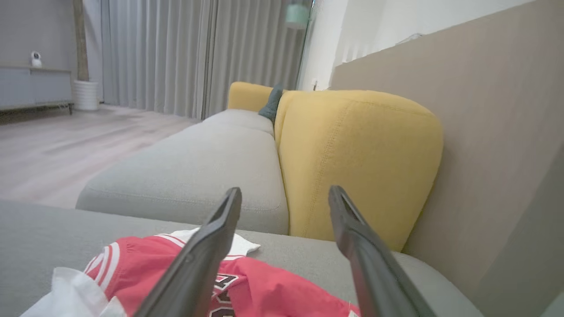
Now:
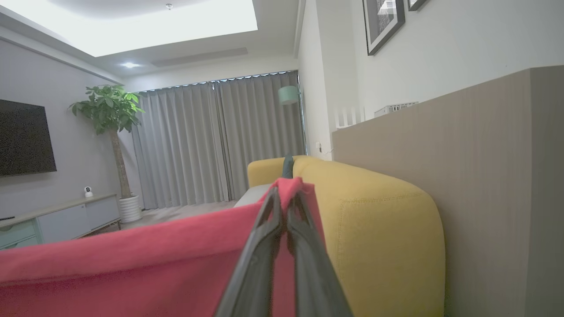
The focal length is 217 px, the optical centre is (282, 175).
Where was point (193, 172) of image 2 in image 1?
[167, 74]
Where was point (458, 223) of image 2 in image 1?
[460, 159]
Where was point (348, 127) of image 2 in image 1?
[357, 59]
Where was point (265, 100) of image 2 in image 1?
[270, 14]
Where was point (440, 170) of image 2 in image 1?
[462, 100]
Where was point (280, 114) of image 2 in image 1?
[281, 37]
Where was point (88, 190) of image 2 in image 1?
[36, 57]
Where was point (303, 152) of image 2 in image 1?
[293, 90]
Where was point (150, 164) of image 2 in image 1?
[116, 50]
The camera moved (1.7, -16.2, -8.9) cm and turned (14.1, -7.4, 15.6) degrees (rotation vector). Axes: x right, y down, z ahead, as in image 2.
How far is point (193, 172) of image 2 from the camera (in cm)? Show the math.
Same point in image 1: (167, 74)
Lens distortion: small
Corrected for the turn = (167, 74) rotated by (-14.1, 7.4, -15.6) degrees = (193, 163)
Shift in y = 163 - 172 = -9 px, too small to triangulate
Depth by eye ~ 383.4 cm
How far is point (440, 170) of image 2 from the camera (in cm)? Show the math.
Same point in image 1: (462, 100)
Lens distortion: too large to triangulate
Depth by eye ~ 57.9 cm
